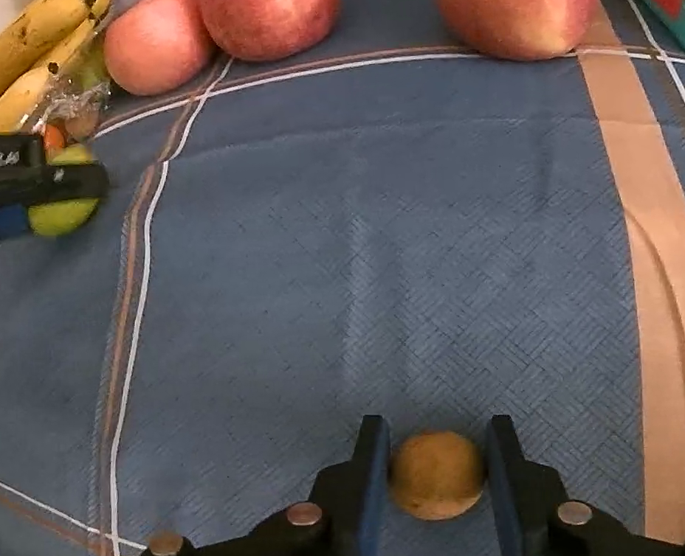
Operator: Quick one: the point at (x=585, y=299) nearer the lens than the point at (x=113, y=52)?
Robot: yes
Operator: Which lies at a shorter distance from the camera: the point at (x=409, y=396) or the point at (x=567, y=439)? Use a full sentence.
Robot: In the comparison between the point at (x=409, y=396) and the point at (x=567, y=439), the closer to the camera is the point at (x=567, y=439).
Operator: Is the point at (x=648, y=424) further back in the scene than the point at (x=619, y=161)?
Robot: no
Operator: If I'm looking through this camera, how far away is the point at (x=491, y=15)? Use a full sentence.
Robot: The camera's distance to the point at (x=491, y=15) comes out to 15.5 centimetres.
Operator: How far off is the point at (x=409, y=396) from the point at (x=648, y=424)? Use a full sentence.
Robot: As the crow flies, the point at (x=648, y=424) to the point at (x=409, y=396) is 7.3 centimetres.
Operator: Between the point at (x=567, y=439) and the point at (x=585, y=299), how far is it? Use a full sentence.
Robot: The point at (x=585, y=299) and the point at (x=567, y=439) are 4.3 centimetres apart.
